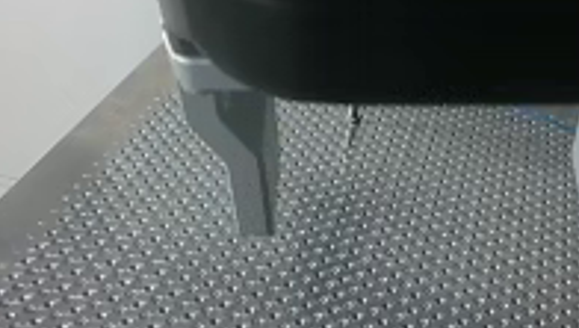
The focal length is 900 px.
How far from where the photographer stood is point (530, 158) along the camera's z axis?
0.907 meters

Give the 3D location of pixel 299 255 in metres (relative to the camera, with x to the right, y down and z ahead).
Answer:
(0.009, 0.076, 0.743)

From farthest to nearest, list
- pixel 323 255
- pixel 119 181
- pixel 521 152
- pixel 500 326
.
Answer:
pixel 521 152 > pixel 119 181 > pixel 323 255 > pixel 500 326

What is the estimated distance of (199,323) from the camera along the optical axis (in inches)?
26.20

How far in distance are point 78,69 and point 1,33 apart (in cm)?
16.0

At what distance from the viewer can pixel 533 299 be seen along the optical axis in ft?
2.342

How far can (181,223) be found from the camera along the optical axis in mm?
773

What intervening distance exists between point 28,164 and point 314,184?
1.246 metres

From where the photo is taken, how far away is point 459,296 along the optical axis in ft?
2.332

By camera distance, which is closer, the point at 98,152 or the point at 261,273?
the point at 261,273

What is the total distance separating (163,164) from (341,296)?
24.0cm

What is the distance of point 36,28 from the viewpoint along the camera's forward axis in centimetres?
176.2

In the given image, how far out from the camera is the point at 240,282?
0.708 meters

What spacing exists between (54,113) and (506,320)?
4.426 ft

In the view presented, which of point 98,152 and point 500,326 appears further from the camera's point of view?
point 98,152

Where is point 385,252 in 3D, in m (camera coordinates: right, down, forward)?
(0.081, 0.075, 0.753)

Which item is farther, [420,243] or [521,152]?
[521,152]

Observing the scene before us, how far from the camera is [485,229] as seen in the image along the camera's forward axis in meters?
0.794

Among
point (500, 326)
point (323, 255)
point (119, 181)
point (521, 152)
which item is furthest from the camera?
point (521, 152)

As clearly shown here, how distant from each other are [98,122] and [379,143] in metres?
0.280

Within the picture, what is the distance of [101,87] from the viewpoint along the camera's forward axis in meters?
1.787

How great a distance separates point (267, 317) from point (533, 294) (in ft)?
0.722

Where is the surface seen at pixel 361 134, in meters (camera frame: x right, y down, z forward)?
(0.075, -0.031, 0.926)
